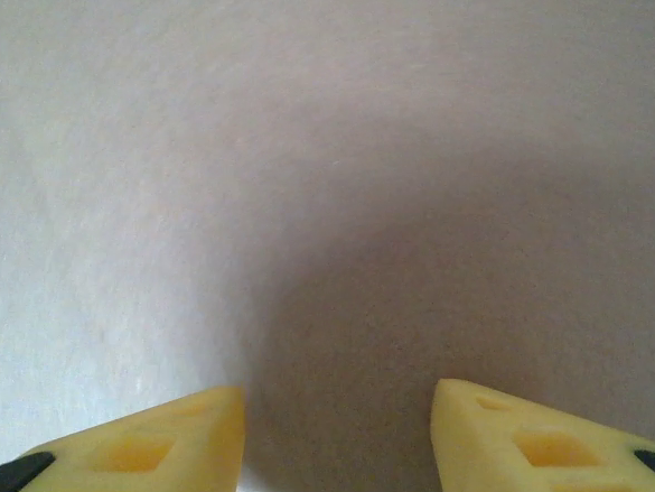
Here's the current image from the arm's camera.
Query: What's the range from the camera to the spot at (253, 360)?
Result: I'd estimate 10.2 centimeters.
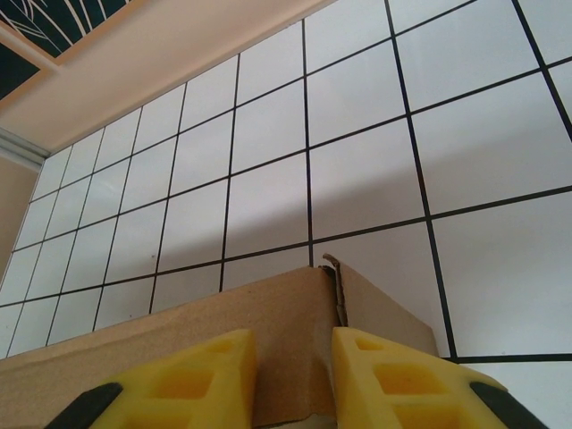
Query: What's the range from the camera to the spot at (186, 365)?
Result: I'd estimate 7.1 centimeters.
